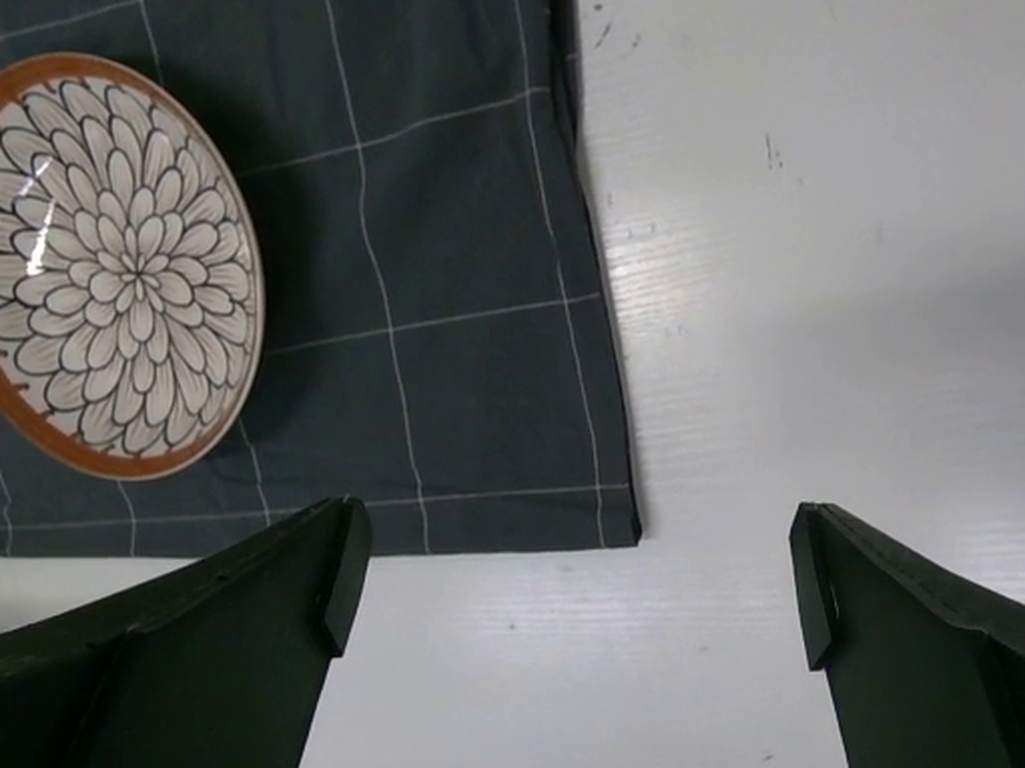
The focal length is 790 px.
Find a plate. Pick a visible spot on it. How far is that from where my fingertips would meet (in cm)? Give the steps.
Where the fingertips would meet: pixel (576, 518), depth ≈ 14.9 cm
Plate: pixel (105, 263), depth ≈ 41.5 cm
Ahead = object depth - fingertip depth = 41.5 - 14.9 = 26.6 cm
Right of the fingertips ≈ -26.1 cm
Down from the fingertips ≈ -10.1 cm
Total distance = √(ahead² + right² + down²) = √(26.6² + (-26.1)² + (-10.1)²) = 38.6 cm
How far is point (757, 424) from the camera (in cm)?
34.6
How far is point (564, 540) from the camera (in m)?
0.38
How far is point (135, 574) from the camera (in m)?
0.47
